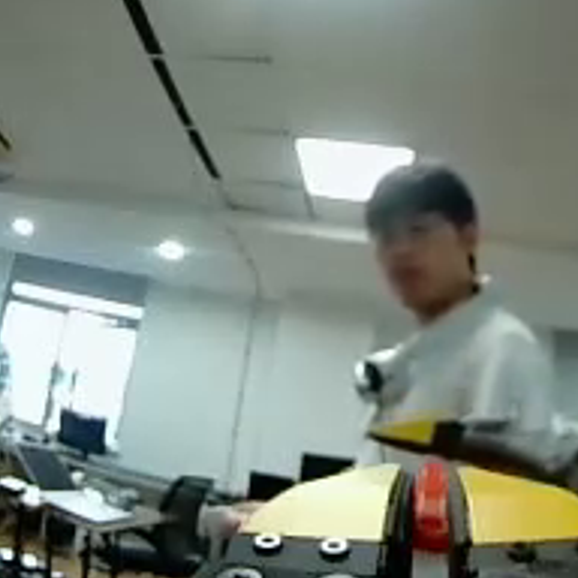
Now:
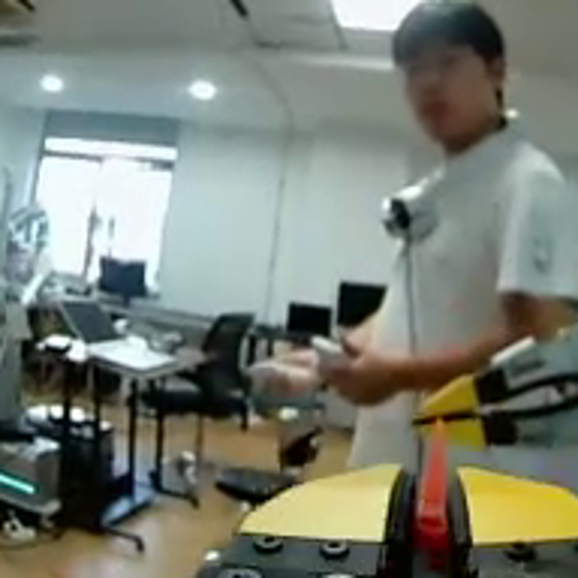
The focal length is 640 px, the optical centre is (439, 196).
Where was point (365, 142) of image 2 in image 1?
[333, 314]
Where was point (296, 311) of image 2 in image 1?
[257, 480]
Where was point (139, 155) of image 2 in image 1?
[105, 310]
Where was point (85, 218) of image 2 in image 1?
[47, 368]
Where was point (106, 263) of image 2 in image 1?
[67, 416]
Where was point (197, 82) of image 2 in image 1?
[166, 241]
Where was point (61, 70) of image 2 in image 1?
[33, 213]
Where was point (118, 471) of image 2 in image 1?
out of view
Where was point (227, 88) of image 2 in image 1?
[196, 250]
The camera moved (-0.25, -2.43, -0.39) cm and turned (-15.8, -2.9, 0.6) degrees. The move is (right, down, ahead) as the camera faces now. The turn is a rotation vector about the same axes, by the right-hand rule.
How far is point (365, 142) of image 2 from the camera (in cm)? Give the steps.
In image 1: (333, 314)
Lens distortion: small
With the camera's turn undone = (333, 314) rotated by (15.8, 2.9, -0.6) degrees = (368, 137)
Parallax in y = 137 - 142 = -5 px, too small to triangulate
Depth ≈ 502.4 cm
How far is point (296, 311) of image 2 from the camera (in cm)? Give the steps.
In image 1: (257, 480)
Lens distortion: too large to triangulate
Depth ≈ 471.9 cm
